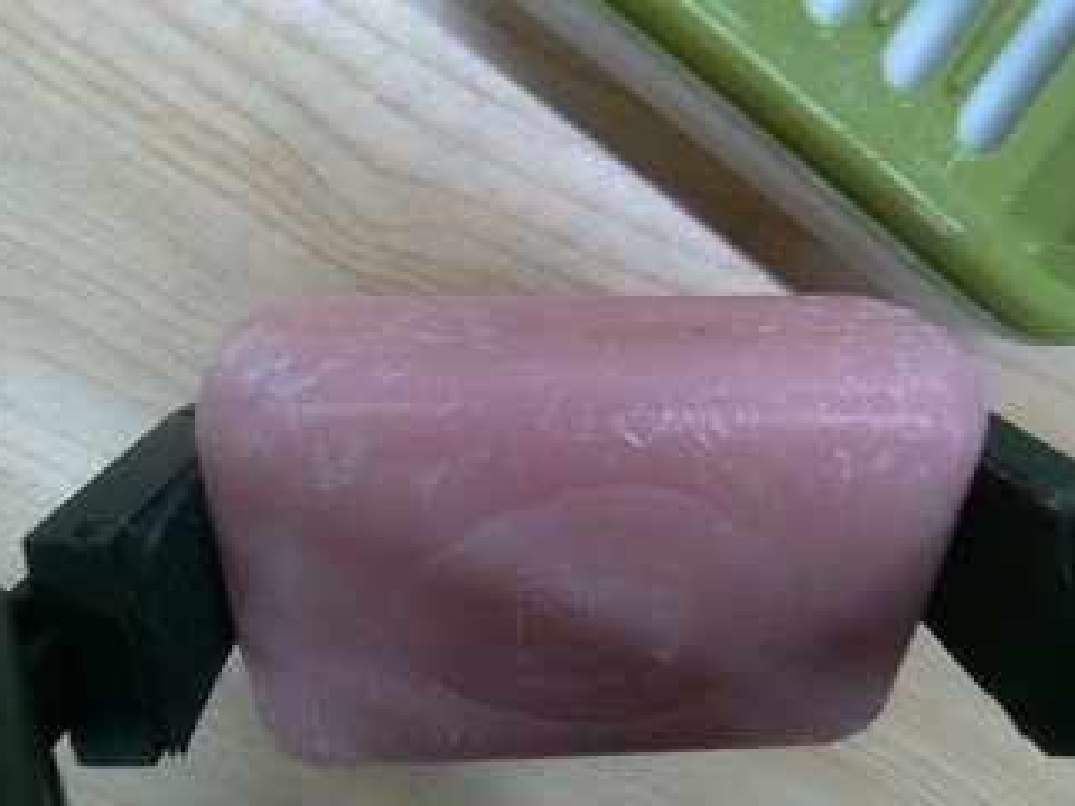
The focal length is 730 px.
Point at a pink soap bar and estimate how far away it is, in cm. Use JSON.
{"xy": [582, 512], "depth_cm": 6.3}
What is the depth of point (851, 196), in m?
0.104
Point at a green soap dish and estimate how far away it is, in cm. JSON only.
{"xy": [992, 139], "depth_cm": 12.6}
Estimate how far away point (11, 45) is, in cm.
11.4
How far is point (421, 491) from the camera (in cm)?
6.2
